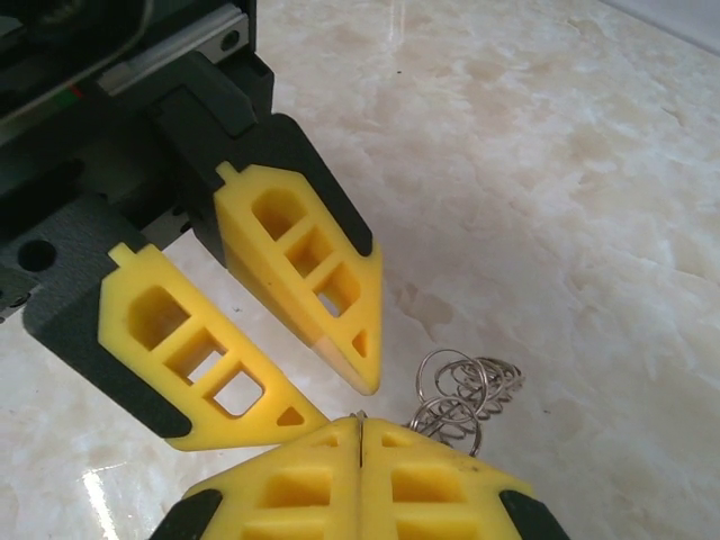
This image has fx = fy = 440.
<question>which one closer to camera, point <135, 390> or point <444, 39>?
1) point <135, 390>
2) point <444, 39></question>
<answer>1)</answer>
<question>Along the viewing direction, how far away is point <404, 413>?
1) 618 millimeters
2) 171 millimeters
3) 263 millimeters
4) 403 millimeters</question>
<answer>3)</answer>
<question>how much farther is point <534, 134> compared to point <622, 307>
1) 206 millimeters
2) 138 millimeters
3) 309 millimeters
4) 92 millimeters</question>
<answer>4)</answer>
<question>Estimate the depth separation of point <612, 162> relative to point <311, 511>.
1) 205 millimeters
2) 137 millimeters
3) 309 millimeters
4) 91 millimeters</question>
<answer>3)</answer>
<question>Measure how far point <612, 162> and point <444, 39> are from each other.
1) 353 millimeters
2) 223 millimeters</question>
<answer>2)</answer>
